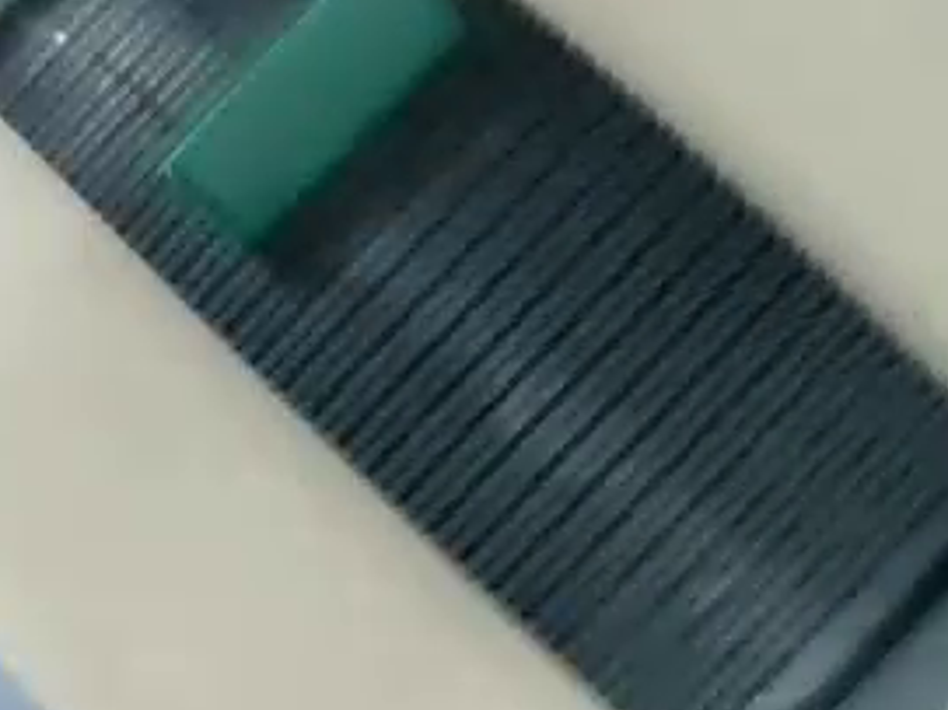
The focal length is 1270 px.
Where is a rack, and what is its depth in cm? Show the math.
Location: (592, 456)
Edge pixels: (346, 456), (659, 126)
Size in pixels = √((659 - 346)² + (456 - 126)²) = 455 px
True size ≈ 17.2 cm
Depth = focal length · true size / size in pixels = 1270 · 17.2 / 455 = 48.0 cm
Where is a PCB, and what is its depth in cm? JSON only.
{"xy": [313, 89], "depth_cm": 43.1}
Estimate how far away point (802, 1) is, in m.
0.49
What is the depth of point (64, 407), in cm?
49.7
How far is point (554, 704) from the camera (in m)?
0.47
